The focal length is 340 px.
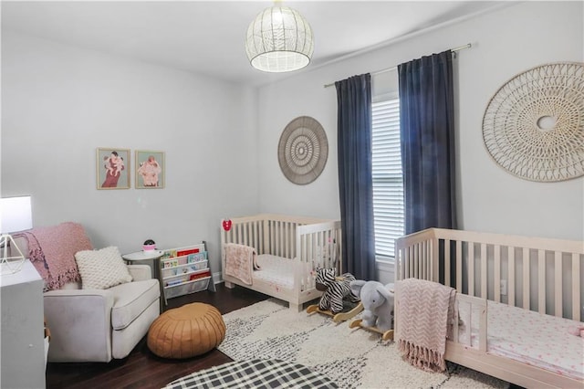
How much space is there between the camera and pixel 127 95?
11.5ft

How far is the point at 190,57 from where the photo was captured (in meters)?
3.53

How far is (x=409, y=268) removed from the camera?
8.43 feet

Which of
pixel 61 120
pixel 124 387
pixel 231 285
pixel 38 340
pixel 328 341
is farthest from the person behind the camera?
pixel 231 285

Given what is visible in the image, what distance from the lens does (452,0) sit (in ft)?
8.14

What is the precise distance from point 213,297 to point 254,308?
0.62 metres

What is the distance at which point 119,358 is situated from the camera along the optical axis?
233 cm

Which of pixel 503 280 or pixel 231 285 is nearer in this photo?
pixel 503 280

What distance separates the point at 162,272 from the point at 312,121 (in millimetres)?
2381

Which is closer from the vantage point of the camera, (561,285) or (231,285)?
(561,285)

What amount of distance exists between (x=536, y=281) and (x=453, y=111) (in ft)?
4.73

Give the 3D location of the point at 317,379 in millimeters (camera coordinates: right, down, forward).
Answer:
(157, 1155, 2115)

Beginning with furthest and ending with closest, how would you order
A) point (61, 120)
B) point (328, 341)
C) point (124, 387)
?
point (61, 120) > point (328, 341) > point (124, 387)

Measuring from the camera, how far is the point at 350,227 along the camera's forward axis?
136 inches

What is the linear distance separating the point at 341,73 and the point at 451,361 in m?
2.86

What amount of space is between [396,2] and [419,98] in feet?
2.69

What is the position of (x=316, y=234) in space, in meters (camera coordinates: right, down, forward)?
(0.24, 0.39, 3.35)

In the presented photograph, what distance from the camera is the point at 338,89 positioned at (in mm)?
3596

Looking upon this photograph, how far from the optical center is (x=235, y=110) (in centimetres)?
446

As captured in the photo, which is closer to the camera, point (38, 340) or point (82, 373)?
point (38, 340)

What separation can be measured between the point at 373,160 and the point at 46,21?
3.05 meters

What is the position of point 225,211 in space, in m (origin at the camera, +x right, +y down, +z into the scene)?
(-0.85, 0.22, 4.37)

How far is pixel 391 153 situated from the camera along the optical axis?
3293 millimetres
